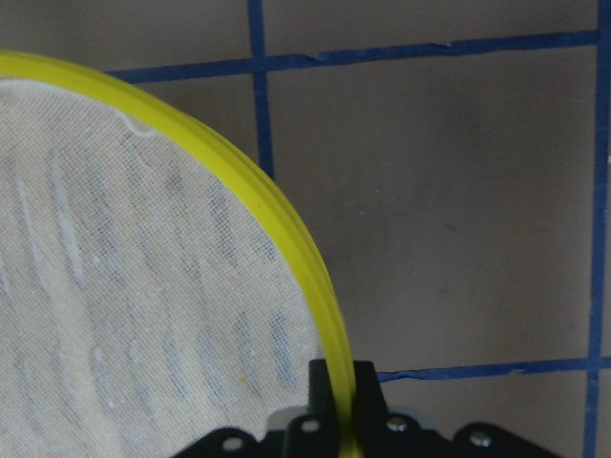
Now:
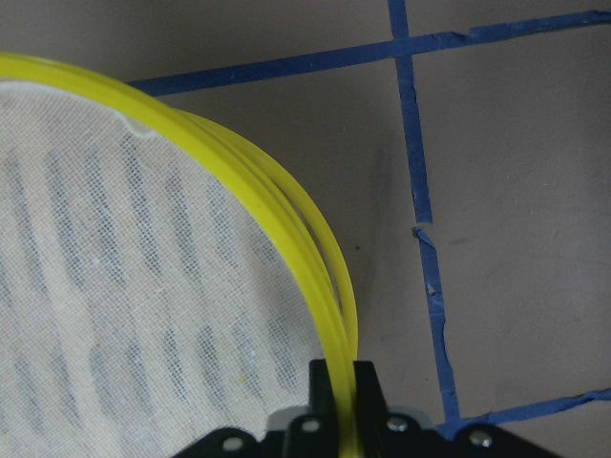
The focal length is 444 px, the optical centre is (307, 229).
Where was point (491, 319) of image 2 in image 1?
hidden
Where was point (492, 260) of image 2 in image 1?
[327, 251]
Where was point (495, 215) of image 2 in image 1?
[331, 213]
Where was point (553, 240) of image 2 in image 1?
[382, 239]
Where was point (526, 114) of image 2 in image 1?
[364, 130]
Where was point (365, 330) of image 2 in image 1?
hidden
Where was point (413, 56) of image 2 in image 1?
[268, 73]
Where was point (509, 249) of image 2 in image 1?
[342, 243]
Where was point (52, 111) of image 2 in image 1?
moved
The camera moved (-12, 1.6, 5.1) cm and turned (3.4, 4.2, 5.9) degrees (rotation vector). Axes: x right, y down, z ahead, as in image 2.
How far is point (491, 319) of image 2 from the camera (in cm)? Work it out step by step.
Match in image 1: hidden, so can't triangulate
Depth by eye: about 27.9 cm
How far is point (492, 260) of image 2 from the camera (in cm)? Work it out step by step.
Match in image 1: (327, 251)
Lens distortion: small
Corrected for the turn = (327, 251) rotated by (-3.4, -4.2, -5.9) degrees = (298, 277)
Shift in x = 298 - 492 = -194 px
Pixels from centre = 298 - 307 = -9 px
Depth = (focal length * move right - pixels from centre * move ahead) / shift = (444 * (-12) - (-9) * 5.1) / (-194) = (-5328 - (-45.9)) / (-194) = -5282.1 / (-194) = 27.2 cm
